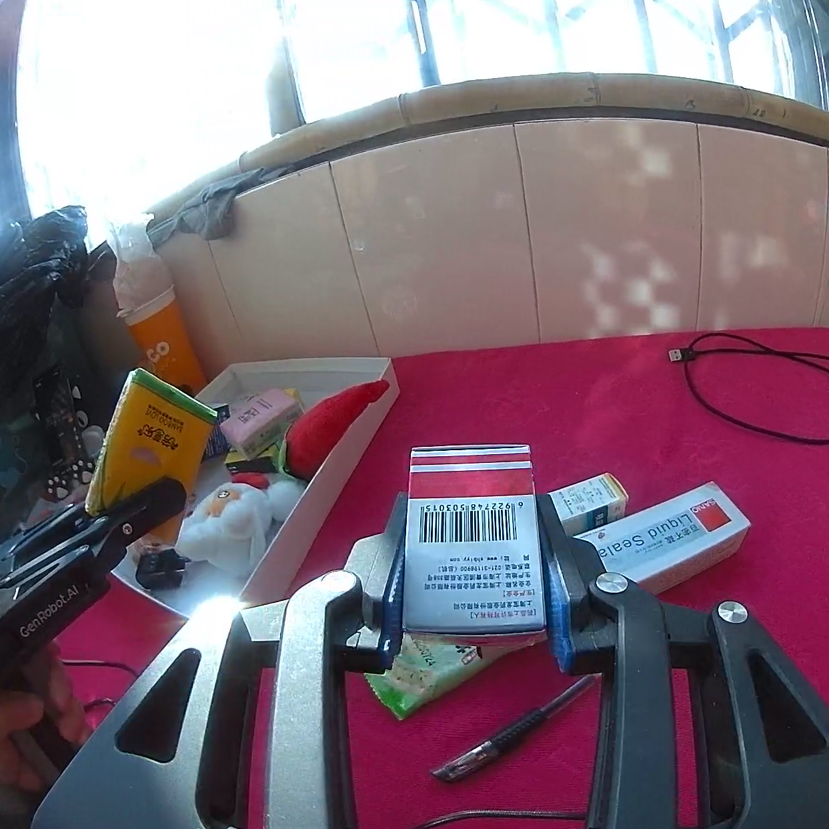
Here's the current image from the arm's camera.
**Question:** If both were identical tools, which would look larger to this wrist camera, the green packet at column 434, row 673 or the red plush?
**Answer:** the green packet

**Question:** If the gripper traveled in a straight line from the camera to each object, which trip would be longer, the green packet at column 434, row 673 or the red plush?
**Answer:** the red plush

